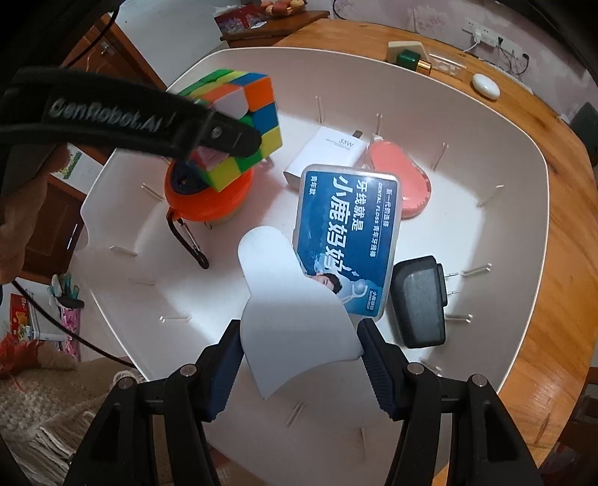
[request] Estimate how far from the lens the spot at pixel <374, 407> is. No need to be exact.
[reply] That's 139 millimeters.
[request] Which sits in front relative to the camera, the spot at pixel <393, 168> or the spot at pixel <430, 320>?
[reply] The spot at pixel <430, 320>, it seems.
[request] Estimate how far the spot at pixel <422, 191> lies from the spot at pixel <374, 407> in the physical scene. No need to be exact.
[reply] Estimated: 164 millimeters.
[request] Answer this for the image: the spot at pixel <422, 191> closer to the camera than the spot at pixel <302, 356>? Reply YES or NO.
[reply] NO
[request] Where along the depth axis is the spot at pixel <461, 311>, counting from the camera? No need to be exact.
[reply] Roughly 128 millimeters from the viewpoint.
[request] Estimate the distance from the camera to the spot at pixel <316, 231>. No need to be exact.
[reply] Around 127 millimeters.
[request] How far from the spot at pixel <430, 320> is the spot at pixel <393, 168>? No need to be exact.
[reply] Roughly 114 millimeters.
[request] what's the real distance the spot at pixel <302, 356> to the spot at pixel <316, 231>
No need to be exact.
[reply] ~66 millimeters
